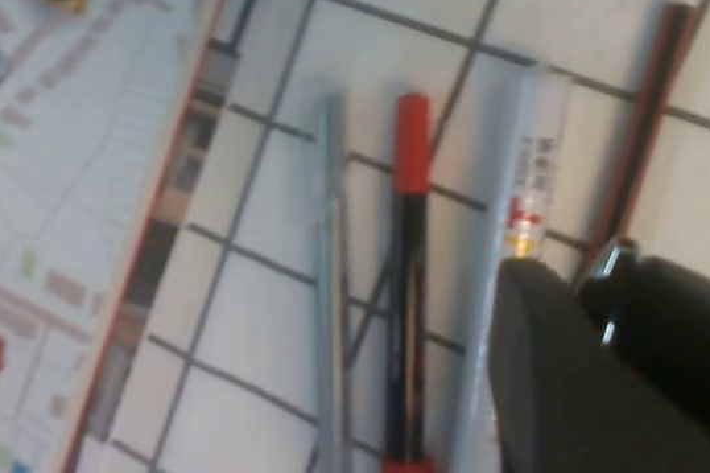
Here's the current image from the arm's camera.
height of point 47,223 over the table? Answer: 1.8 cm
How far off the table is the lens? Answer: 22.1 cm
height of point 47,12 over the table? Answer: 1.9 cm
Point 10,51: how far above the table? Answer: 1.9 cm
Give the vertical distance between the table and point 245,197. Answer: 0.0 cm
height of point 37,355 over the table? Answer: 1.8 cm
